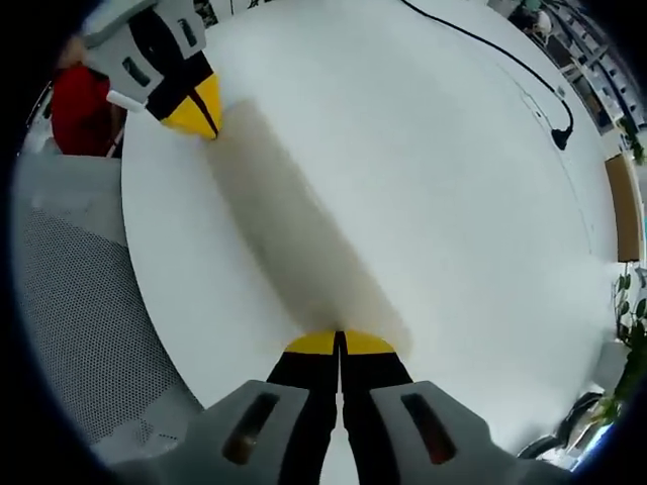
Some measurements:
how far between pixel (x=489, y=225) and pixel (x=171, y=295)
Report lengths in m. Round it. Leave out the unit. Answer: 0.30
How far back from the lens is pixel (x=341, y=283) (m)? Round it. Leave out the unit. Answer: 0.15
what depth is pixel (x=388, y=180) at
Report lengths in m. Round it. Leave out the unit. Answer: 0.16
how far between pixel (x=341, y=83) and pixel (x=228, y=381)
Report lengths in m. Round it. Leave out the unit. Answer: 0.31
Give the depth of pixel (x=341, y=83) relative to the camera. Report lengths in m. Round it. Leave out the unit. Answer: 0.18
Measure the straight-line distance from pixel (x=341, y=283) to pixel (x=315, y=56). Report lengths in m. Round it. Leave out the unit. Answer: 0.25
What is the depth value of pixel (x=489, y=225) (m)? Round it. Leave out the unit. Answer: 0.16
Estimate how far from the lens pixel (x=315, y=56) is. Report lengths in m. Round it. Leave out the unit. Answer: 0.18
